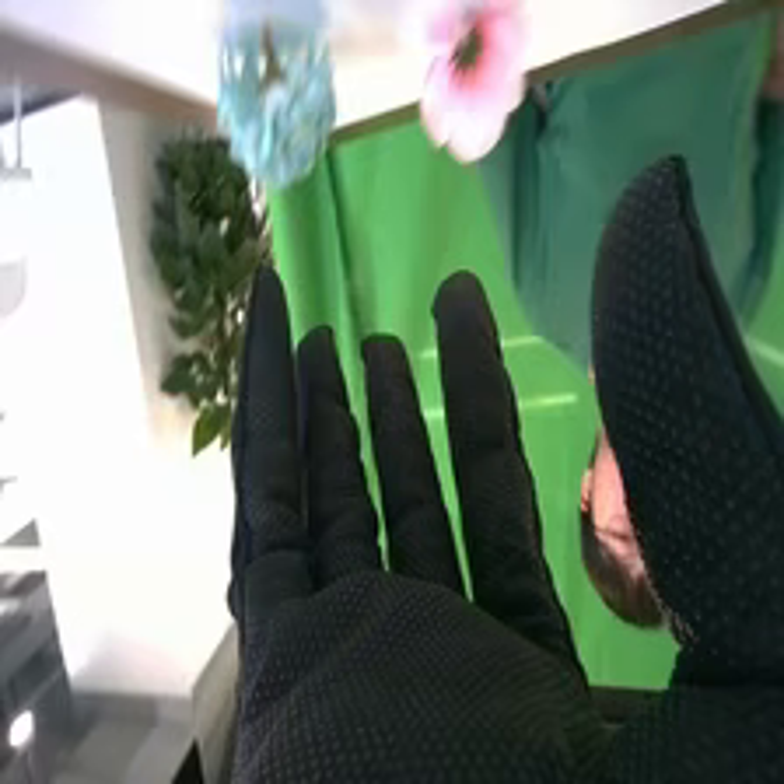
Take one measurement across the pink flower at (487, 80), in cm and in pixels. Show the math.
Real span ~ 4.4 cm
Edge pixels: (428, 80), (523, 80)
Span in pixels = 523 - 428 = 95 px
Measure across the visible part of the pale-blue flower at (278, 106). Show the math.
Real span ~ 4.3 cm
Edge pixels: (218, 106), (334, 106)
Span in pixels = 334 - 218 = 116 px
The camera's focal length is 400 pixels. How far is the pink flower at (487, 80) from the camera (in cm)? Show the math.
Distance = focal length * real span / span in pixels = 400 * 4.4 / 95 = 18.5 cm
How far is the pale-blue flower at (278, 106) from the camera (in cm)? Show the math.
Distance = focal length * real span / span in pixels = 400 * 4.3 / 116 = 14.8 cm
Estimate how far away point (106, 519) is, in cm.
268.6
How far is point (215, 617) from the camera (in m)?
3.021
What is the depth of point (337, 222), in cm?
131.0
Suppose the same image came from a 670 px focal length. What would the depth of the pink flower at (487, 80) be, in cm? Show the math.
Distance = focal length * real span / span in pixels = 670 * 4.4 / 95 = 31.0 cm
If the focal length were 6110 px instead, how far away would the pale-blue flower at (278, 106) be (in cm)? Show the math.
Distance = focal length * real span / span in pixels = 6110 * 4.3 / 116 = 226.5 cm
